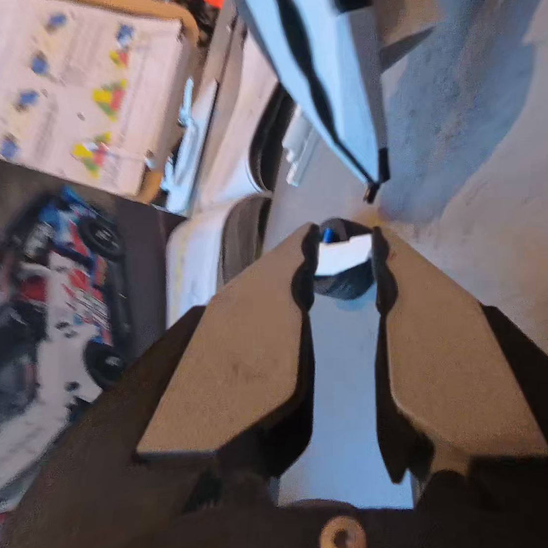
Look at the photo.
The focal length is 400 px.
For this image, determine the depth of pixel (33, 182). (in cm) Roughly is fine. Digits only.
48
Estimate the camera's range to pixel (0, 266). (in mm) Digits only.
472
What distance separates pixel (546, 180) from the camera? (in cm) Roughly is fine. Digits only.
12
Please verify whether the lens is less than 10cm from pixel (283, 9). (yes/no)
no
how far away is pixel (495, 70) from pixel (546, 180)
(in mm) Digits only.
64
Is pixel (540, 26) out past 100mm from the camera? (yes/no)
yes
